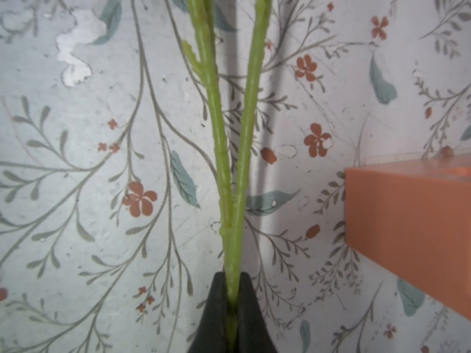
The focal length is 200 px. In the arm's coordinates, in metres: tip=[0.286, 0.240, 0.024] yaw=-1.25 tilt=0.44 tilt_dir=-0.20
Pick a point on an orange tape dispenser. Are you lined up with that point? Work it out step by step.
Orange tape dispenser: at (428, 231)
Where the gripper would land: (228, 271)
Error right in the image ≈ 0.066 m
Error up in the image ≈ 0.032 m
Image right, in the arm's axes = (cos(yaw), sin(yaw)) = (cos(-1.25), sin(-1.25)) = (0.315, -0.949)
Image up, in the arm's axes = (-sin(yaw), cos(yaw)) = (0.949, 0.315)
Move = error right · image right + error up · image up = 0.066 · (0.315, -0.949) + 0.032 · (0.949, 0.315) = (0.051, -0.053) m
Goal = tip + move = (0.286, 0.240) + (0.051, -0.053) = (0.337, 0.187) m
Length of the move = √(0.051² + (-0.053)²) = 0.074 m
Lined up (within 0.02 m)? 0.074 ≥ 0.02, so no
